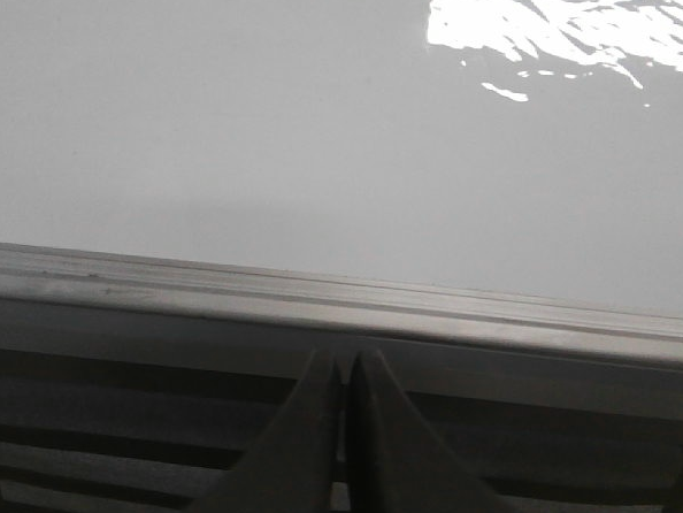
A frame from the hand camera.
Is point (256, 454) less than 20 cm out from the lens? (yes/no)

Yes

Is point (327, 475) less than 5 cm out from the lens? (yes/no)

No

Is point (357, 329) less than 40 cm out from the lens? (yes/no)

Yes

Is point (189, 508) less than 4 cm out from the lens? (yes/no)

No

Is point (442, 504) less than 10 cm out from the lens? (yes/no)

Yes

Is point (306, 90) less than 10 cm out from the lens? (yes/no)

No

